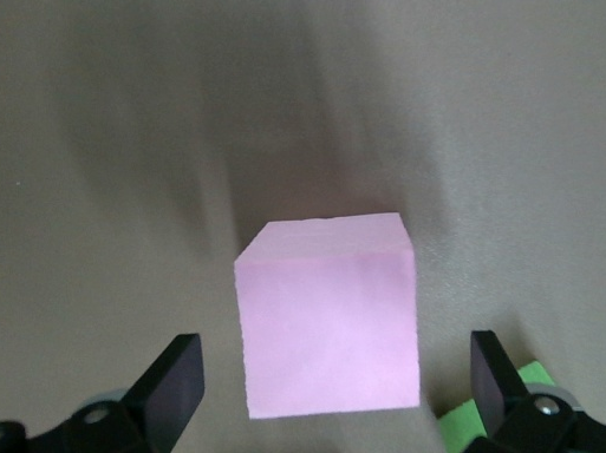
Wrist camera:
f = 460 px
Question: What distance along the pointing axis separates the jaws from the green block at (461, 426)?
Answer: 0.046 meters.

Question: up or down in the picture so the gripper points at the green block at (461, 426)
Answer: Down.

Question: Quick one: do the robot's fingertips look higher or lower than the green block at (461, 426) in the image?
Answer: Higher.

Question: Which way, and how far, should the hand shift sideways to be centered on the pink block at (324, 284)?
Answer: Left by 0.004 meters.

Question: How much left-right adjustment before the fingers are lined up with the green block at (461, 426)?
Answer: Right by 0.056 meters.

